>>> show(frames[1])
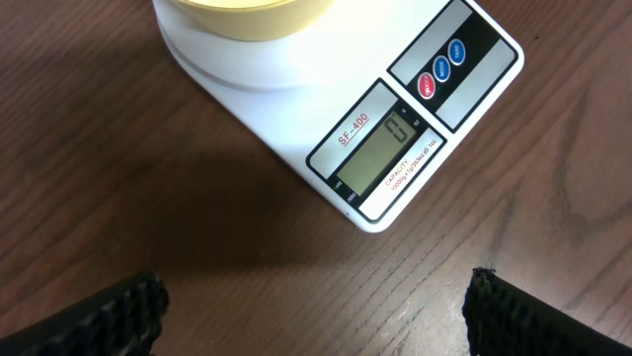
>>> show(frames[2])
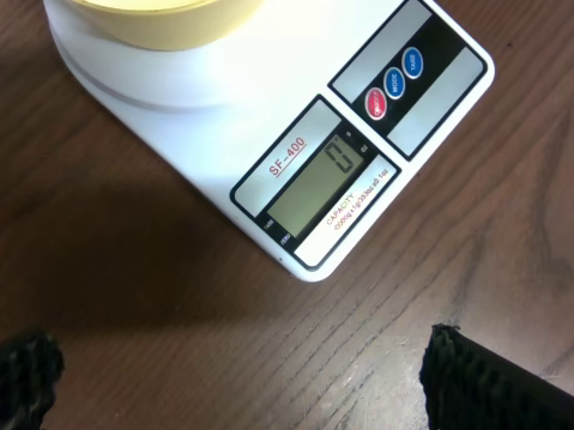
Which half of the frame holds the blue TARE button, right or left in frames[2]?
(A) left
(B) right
(B)
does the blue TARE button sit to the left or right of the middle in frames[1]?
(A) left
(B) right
(B)
